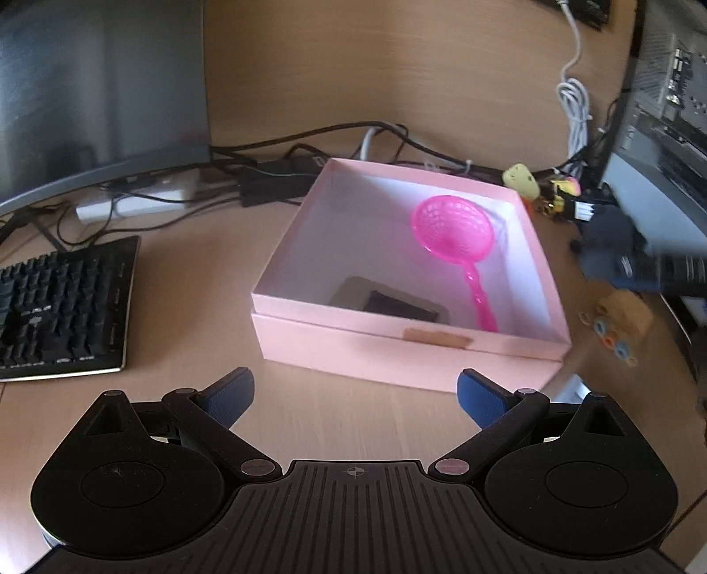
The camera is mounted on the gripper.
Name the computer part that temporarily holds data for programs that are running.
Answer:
RAM (main memory)
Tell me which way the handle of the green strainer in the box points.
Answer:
The strainer is bright pink, not green, and its handle points toward the gripper.
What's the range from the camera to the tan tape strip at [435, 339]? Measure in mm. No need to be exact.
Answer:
The tan tape strip at [435, 339] appears at a camera distance of 186 mm.
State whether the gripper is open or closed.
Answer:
Open
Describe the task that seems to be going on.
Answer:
The gripper seems to be moving items into or out of an open box on the desk.
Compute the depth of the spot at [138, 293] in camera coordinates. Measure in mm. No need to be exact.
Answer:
The camera is separated from the spot at [138, 293] by 264 mm.
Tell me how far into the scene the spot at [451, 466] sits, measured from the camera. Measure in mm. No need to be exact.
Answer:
The range from the camera to the spot at [451, 466] is 62 mm.
